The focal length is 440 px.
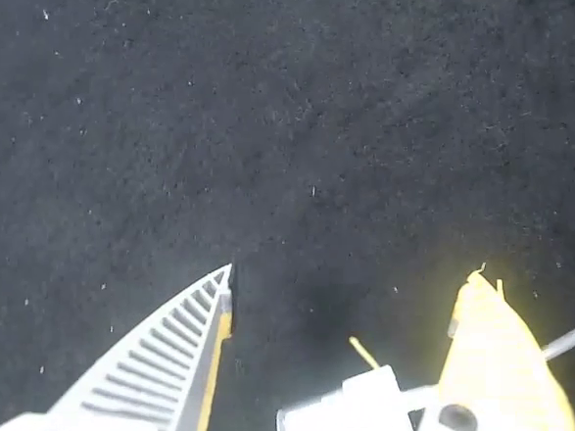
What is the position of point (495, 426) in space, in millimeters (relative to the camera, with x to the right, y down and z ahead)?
(35, 35, 74)

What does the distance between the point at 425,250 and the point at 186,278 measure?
0.297 feet

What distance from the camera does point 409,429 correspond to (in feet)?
0.44

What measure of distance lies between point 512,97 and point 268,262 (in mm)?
108

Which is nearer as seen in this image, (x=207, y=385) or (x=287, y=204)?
(x=207, y=385)

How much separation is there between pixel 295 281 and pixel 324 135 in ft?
0.19

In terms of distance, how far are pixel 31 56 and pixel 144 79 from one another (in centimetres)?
5.4

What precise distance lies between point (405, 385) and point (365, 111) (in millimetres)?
101

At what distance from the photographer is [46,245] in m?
0.18

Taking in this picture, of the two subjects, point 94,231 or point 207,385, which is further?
point 94,231

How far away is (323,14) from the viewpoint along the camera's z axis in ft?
0.58

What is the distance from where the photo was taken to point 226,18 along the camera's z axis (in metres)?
0.18

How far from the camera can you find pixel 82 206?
0.18 m

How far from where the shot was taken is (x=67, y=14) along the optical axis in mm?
194

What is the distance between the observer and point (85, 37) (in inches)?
7.53

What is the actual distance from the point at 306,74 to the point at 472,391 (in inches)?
5.09

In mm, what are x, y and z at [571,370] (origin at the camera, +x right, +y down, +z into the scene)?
(96, 52, 150)

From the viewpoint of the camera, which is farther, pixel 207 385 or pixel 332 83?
pixel 332 83

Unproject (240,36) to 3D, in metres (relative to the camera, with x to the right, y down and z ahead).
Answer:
(-0.019, -0.073, 0.181)

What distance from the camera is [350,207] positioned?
16.7cm

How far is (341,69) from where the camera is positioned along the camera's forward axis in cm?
17.4
